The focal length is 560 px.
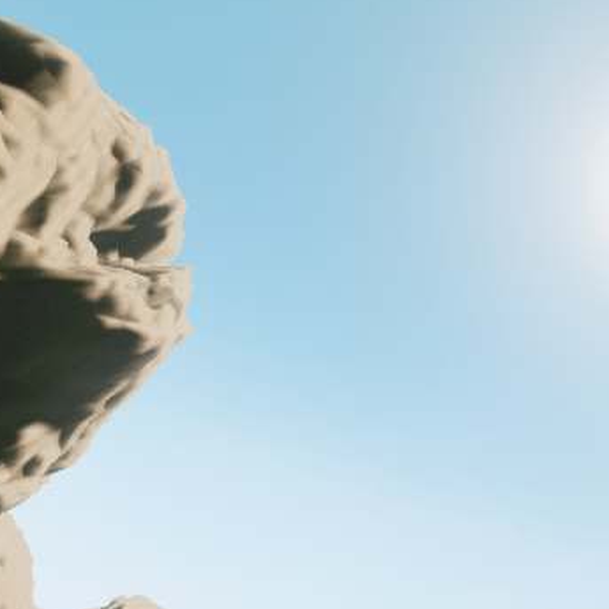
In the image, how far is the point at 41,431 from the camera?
34.9m

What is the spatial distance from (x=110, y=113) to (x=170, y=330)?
44.0 feet

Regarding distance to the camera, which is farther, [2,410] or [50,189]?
[2,410]

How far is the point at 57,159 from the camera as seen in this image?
28.6 metres

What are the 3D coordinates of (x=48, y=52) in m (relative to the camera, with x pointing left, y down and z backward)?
(11.92, -11.85, -26.78)

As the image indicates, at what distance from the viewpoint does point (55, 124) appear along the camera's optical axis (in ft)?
89.1

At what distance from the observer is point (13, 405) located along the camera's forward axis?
107ft

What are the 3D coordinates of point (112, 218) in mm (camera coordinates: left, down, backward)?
(11584, -5301, -34657)

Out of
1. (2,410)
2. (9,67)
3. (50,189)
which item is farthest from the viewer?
(2,410)

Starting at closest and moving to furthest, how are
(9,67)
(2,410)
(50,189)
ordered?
1. (9,67)
2. (50,189)
3. (2,410)

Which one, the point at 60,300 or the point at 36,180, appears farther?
the point at 60,300

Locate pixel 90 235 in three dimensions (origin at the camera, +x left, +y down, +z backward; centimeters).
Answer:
(1297, -427, -3501)

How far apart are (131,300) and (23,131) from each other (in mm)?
11139

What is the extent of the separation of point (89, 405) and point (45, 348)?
23.8 ft

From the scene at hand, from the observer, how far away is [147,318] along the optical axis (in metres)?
34.7

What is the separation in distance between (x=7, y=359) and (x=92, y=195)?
9873mm

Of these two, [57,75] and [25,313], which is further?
[25,313]

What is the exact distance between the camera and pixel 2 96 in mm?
24750

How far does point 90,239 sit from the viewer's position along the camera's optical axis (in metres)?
35.4

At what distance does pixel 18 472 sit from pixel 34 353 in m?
9.22

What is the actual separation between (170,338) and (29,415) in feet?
30.2

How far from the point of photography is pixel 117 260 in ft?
122

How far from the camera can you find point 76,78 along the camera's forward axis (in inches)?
1096
